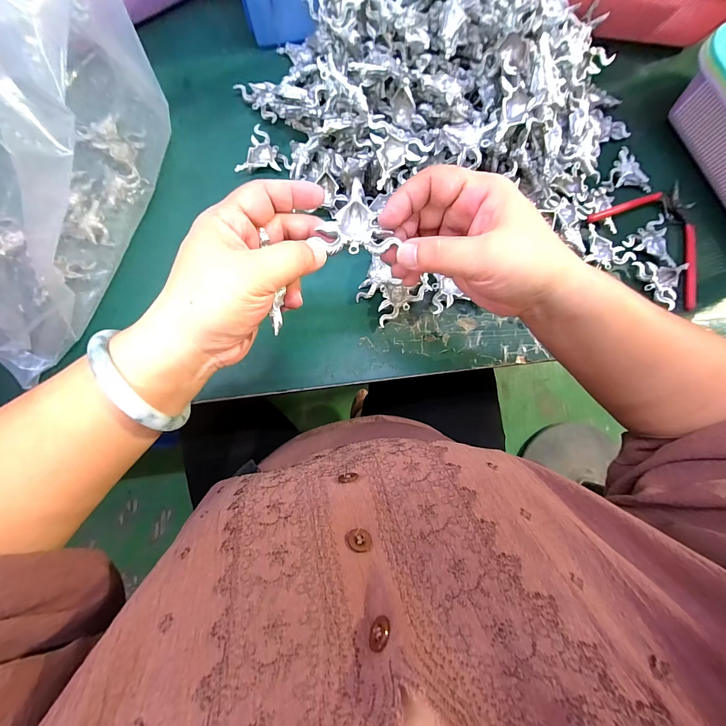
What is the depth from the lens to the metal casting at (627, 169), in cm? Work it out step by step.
Edges: (625, 146), (625, 187)
True size across the view ≈ 4.8 cm
Apparent size = 187 - 146 = 41 px
Focal length ≈ 330 px
Distance = focal length * true size / apparent size = 330 * 4.8 / 41 = 38.6 cm
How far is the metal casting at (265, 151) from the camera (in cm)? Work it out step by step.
Edges: (234, 168), (290, 168)
True size across the view ≈ 6.1 cm
Apparent size = 290 - 234 = 56 px
Distance = focal length * true size / apparent size = 330 * 6.1 / 56 = 35.9 cm
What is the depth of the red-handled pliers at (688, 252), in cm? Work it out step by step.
Edges: (592, 214), (696, 308)
True size across the view ≈ 15.7 cm
Apparent size = sqrt((696 - 592)^2 + (308 - 214)^2) = 140 px
Distance = focal length * true size / apparent size = 330 * 15.7 / 140 = 37.0 cm
